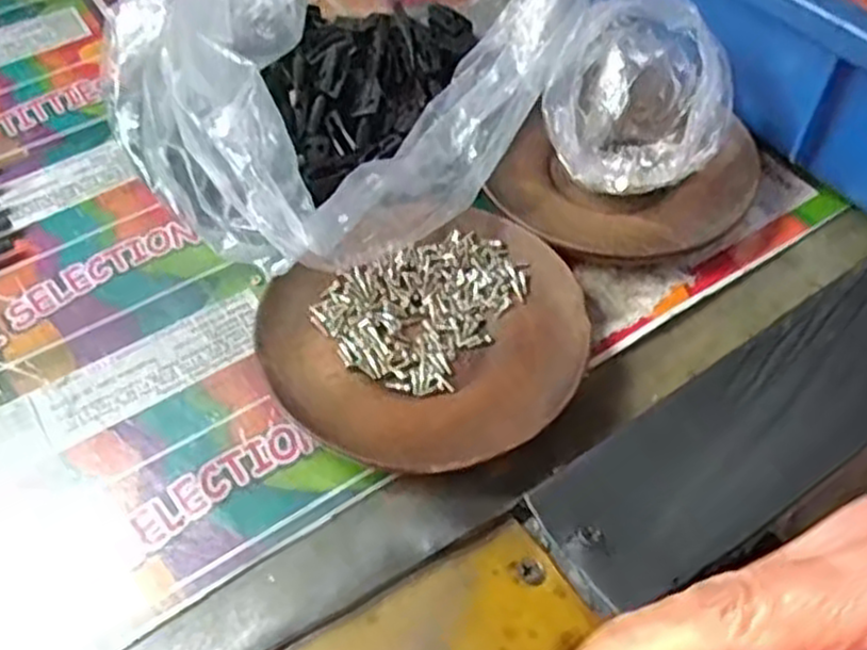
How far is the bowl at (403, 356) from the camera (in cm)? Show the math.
Edges: (254, 341), (591, 341)
Actual size ≈ 12.1 cm
Size in pixels = 591 − 254 = 337 px
Focal length ≈ 810 px
Distance from the camera = focal length × actual size / size in pixels = 810 × 12.1 / 337 = 29.1 cm
